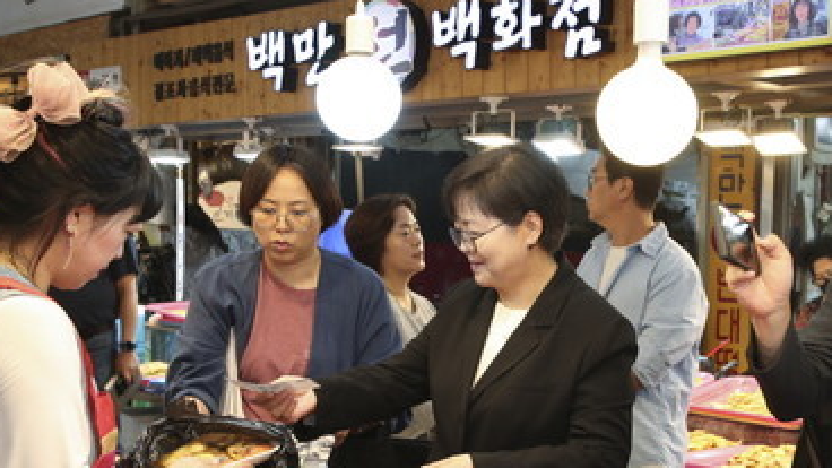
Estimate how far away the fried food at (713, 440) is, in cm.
564.6
